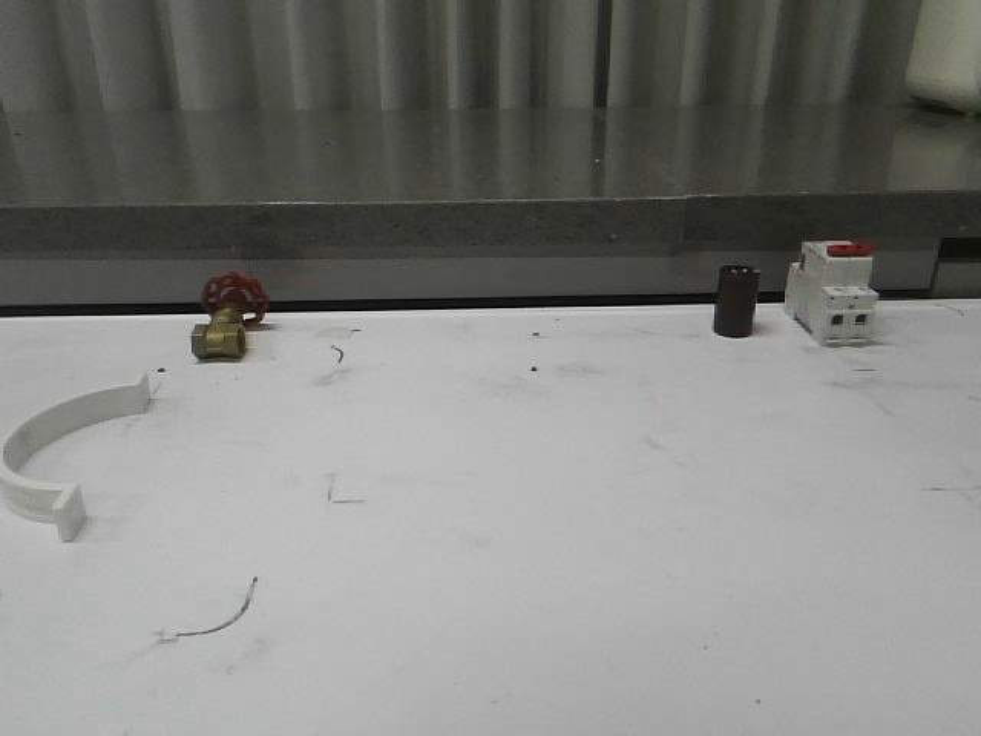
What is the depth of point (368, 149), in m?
1.321
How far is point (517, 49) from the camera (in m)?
1.175
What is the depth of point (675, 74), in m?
1.236
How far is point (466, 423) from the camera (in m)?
0.479
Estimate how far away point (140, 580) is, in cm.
34.9
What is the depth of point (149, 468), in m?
0.436
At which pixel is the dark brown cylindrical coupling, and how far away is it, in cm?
(734, 302), 57.7 cm
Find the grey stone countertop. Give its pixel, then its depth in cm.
(77, 183), 128.9 cm
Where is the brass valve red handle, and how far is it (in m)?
(230, 296), 0.600 m
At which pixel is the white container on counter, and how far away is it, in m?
(944, 59), 1.012 m
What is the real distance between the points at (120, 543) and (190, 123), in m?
1.058
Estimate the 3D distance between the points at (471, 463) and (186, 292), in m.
0.364
